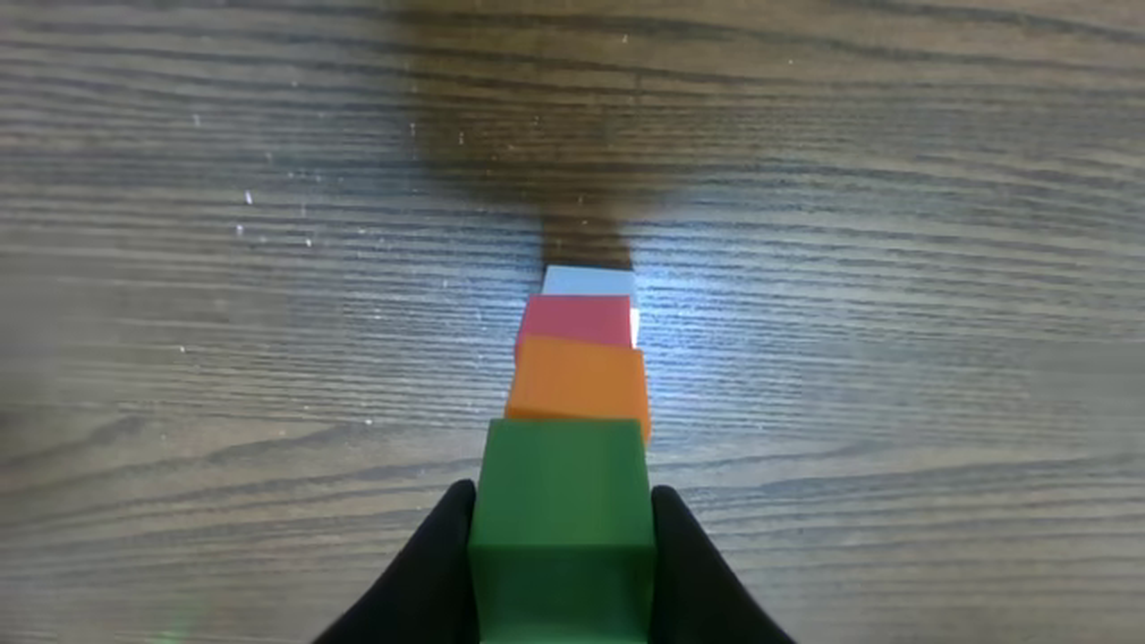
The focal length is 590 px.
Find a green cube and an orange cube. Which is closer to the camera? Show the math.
Green cube: at (562, 539), depth ≈ 7.8 cm
Orange cube: at (578, 381), depth ≈ 11.5 cm
Compare the depths: 7.8 < 11.5
Answer: green cube
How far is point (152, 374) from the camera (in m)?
0.199
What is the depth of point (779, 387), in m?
0.190
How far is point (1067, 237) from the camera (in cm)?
16.3
